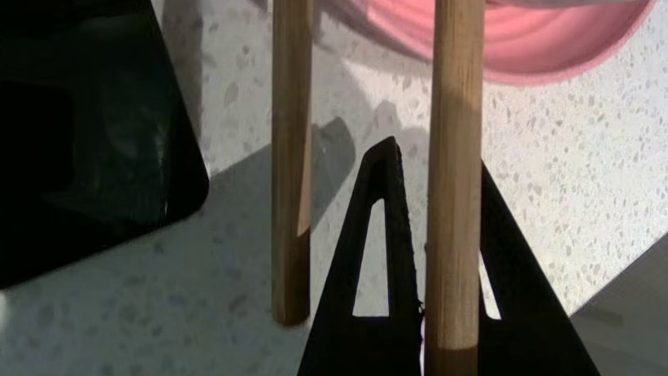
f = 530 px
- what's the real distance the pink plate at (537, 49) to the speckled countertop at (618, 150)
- The distance is about 0.085 m.
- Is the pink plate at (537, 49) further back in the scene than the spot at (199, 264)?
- Yes
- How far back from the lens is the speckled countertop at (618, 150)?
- Roughly 0.216 m.
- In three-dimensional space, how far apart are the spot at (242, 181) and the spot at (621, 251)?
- Somewhere around 0.176 m.
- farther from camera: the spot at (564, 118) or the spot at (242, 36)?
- Farther: the spot at (564, 118)
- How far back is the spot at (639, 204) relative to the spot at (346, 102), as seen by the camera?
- by 0.083 m
